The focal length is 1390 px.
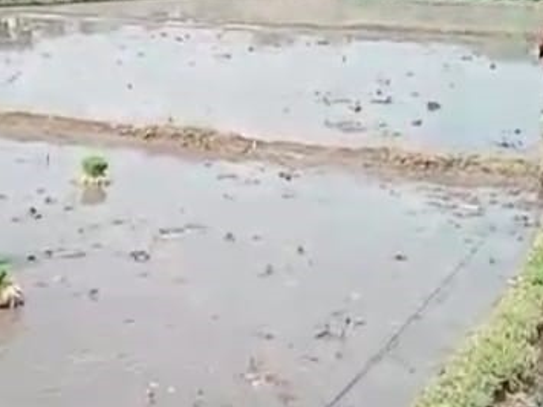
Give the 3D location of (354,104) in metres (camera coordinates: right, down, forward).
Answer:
(0.97, -1.17, 16.50)

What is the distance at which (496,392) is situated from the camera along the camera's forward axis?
6.02 metres

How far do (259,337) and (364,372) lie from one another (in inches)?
26.3

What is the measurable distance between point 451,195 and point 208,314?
4307 mm

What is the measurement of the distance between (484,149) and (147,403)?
8.10 meters

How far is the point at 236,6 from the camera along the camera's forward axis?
117ft

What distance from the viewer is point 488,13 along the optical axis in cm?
3510

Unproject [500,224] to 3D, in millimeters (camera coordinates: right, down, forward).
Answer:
(1642, 143, 10211)

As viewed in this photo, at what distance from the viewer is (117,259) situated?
858cm

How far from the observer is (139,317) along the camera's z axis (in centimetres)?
732

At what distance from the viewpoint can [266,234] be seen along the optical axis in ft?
30.9

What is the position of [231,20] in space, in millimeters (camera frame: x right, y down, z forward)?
(-870, -4004, 30272)

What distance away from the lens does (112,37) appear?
1007 inches

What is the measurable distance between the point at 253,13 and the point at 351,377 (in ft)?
88.8

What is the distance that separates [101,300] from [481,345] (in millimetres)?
2206

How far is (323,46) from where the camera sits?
24.6 m

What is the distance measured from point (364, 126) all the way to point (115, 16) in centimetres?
1752

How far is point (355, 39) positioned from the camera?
26.5 meters
